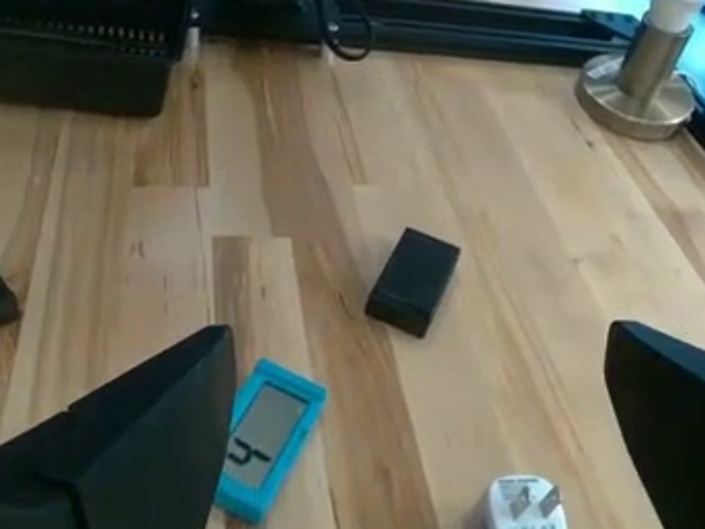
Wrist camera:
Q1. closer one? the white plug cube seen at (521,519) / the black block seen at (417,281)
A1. The white plug cube.

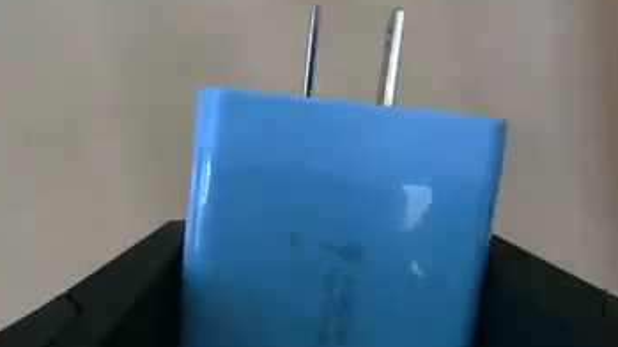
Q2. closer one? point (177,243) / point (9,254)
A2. Point (177,243).

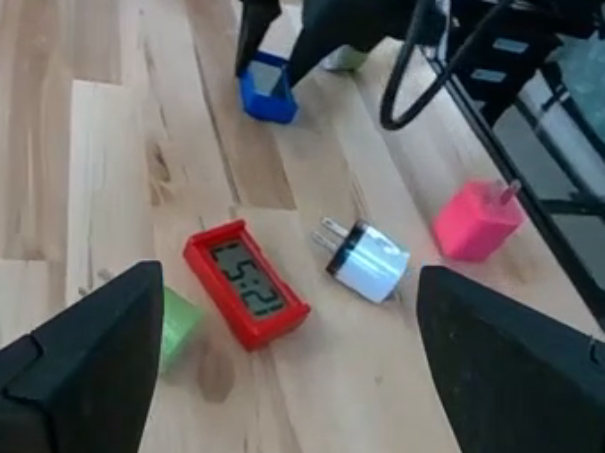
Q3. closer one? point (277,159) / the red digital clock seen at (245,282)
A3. The red digital clock seen at (245,282).

